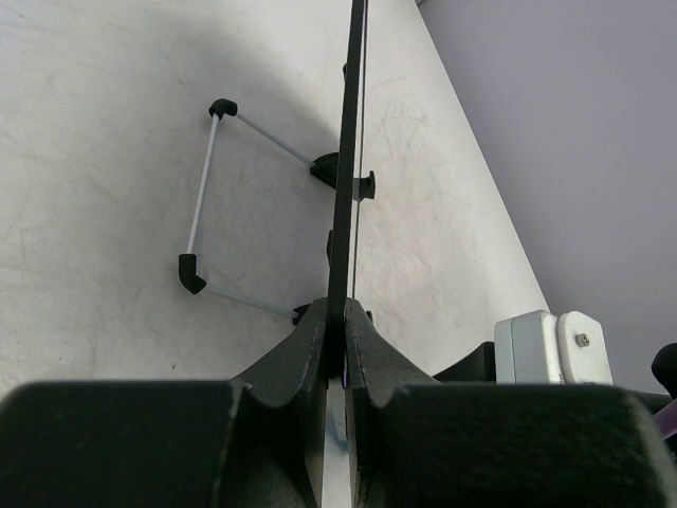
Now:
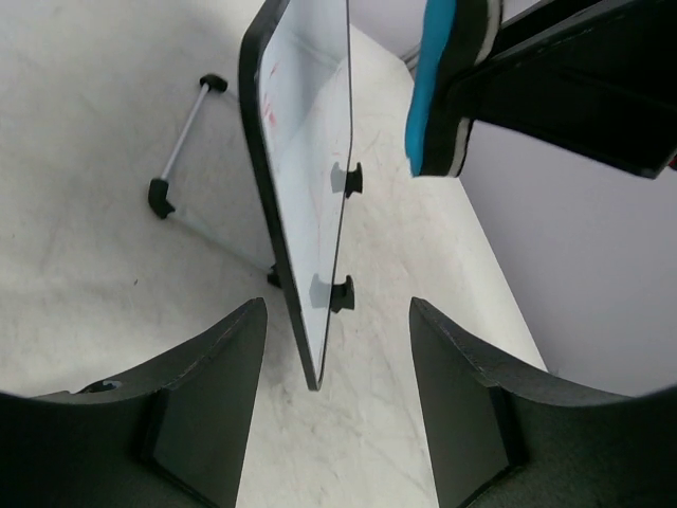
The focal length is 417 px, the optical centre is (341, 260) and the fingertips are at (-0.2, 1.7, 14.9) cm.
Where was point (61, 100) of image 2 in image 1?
[73, 190]
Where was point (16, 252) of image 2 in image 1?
[66, 373]
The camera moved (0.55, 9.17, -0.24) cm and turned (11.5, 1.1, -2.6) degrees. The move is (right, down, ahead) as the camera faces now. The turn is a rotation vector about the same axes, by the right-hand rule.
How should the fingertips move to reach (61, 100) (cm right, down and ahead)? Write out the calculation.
Match in image 1: (73, 190)
Lens distortion: small
Corrected for the turn = (73, 190) rotated by (-11.5, -1.1, 2.6) degrees = (68, 262)
Disparity in y = 262 - 100 = 162 px
Pixels from centre = 262 - 260 = 2 px
Depth = (focal length * move down - pixels from centre * move ahead) / disparity = (417 * 9.17 - 2 * (-0.24)) / 162 = (3823.89 - (-0.48)) / 162 = 3824.37 / 162 = 23.6 cm
Right of the camera ≈ -16.1 cm
Down from the camera ≈ -9.2 cm
Offset = (right, down, depth) - fingertips = (-16.1, -9.2, 23.6) - (-0.2, 1.7, 14.9) = (-15.9, -10.9, 8.7) cm
Between the fingers? no
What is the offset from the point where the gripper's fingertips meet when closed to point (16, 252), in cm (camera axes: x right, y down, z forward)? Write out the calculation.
Match in image 1: (66, 373)
Lens distortion: small
Corrected for the turn = (66, 373) rotated by (-11.5, -1.1, 2.6) degrees = (25, 457)
Disparity in y = 457 - 252 = 205 px
Pixels from centre = 457 - 260 = 197 px
Depth = (focal length * move down - pixels from centre * move ahead) / disparity = (417 * 9.17 - 197 * (-0.24)) / 205 = (3823.89 - (-47.28)) / 205 = 3871.17 / 205 = 18.9 cm
Right of the camera ≈ -15.0 cm
Down from the camera ≈ -0.4 cm
Offset = (right, down, depth) - fingertips = (-15.0, -0.4, 18.9) - (-0.2, 1.7, 14.9) = (-14.8, -2.1, 4.0) cm
Between the fingers? no
